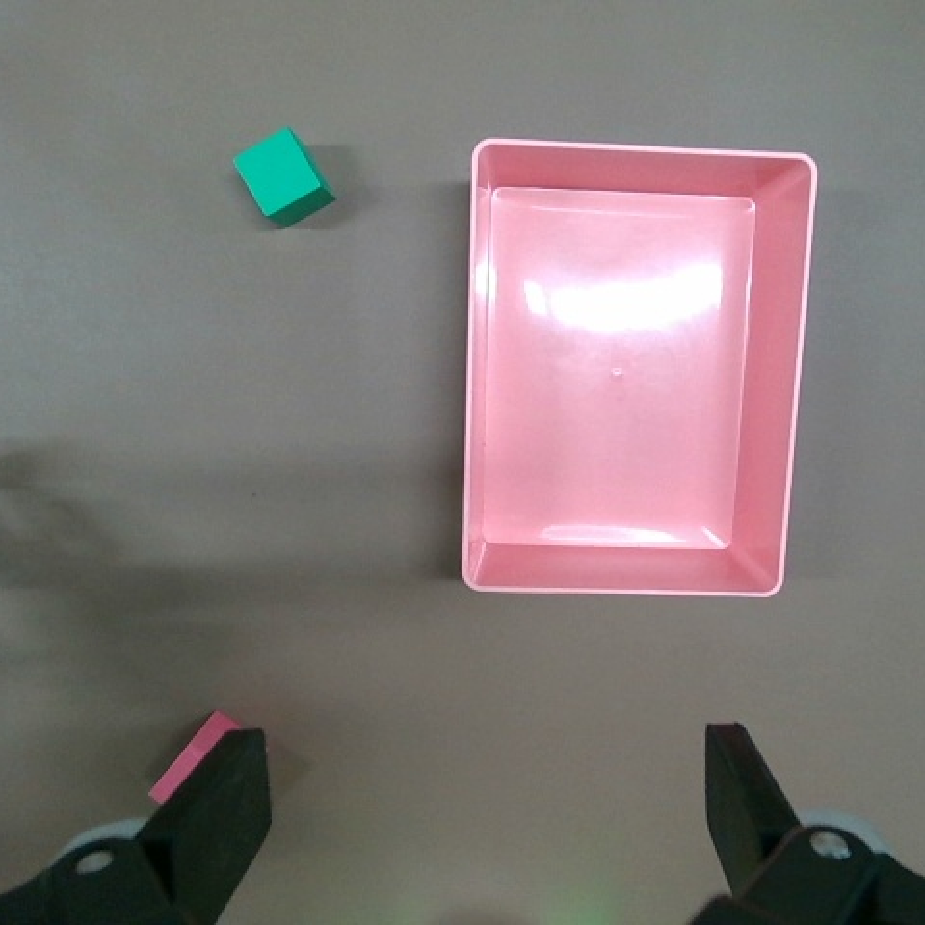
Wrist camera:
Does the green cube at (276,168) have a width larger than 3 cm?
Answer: Yes.
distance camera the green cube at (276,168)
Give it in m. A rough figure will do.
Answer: Around 0.55 m.
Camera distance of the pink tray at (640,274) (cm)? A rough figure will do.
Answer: It's roughly 62 cm from the lens.
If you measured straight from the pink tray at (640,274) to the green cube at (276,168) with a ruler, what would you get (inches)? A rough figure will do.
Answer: 12 in or so.
